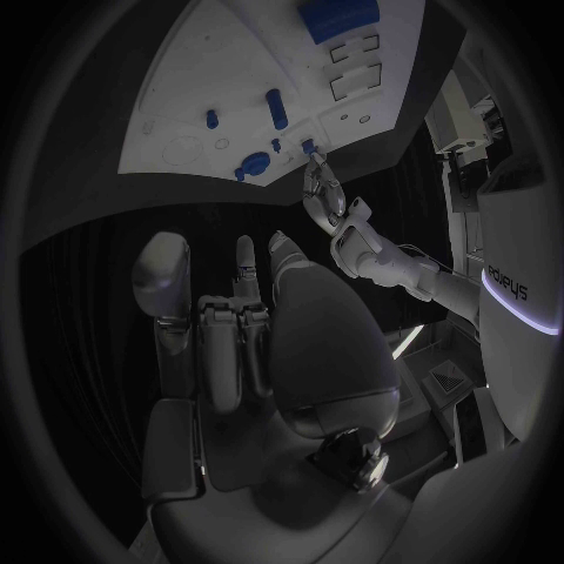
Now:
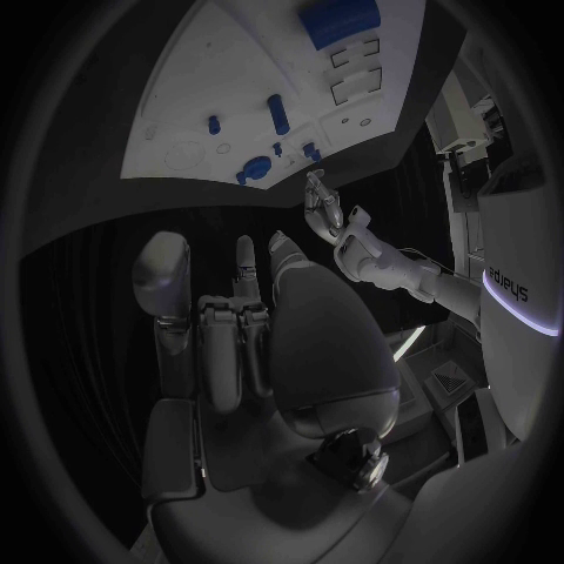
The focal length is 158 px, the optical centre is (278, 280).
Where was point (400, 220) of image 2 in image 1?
[398, 219]
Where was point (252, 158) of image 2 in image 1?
[250, 153]
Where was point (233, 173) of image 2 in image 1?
[231, 169]
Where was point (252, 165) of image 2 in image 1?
[250, 160]
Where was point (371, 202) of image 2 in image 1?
[370, 201]
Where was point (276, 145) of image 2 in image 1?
[275, 141]
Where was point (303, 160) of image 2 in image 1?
[302, 156]
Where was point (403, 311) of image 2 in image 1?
[401, 310]
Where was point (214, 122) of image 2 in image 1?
[212, 116]
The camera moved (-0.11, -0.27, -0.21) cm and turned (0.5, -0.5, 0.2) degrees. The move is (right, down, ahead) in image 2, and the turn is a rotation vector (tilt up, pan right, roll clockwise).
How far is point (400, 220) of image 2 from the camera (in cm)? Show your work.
In image 1: (398, 219)
Lens distortion: too large to triangulate
Estimated depth ≈ 103.1 cm
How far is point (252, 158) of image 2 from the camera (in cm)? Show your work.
In image 1: (250, 153)
Lens distortion: too large to triangulate
Estimated depth ≈ 27.2 cm
